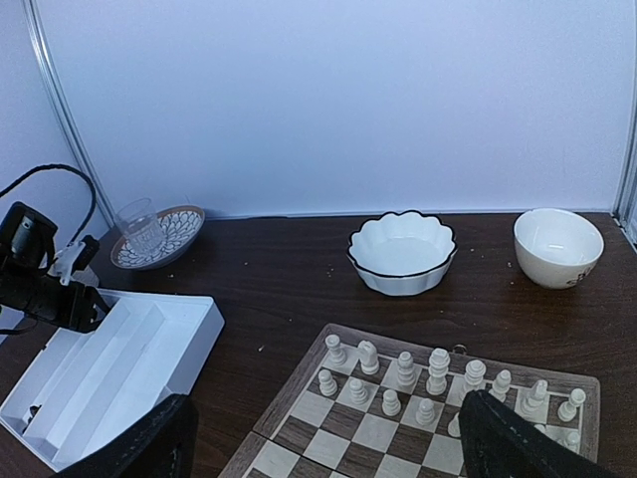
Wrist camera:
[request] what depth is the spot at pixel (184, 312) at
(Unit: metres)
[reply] 0.405 metres
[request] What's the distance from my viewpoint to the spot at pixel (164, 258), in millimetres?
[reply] 523 millimetres
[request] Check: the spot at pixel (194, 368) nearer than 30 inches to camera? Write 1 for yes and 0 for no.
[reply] 1
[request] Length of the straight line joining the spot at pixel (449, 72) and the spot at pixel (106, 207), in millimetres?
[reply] 887 millimetres
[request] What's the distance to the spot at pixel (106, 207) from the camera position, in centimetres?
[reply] 80.3 centimetres
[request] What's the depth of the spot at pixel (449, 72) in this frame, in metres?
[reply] 0.437 metres
